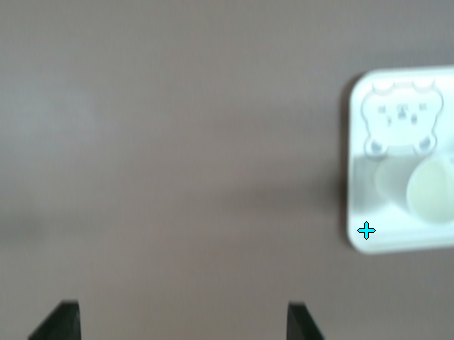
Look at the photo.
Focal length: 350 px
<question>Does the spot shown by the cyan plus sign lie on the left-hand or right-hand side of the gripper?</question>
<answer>right</answer>
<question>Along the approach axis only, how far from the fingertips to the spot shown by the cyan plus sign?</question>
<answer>around 27.9 centimeters</answer>
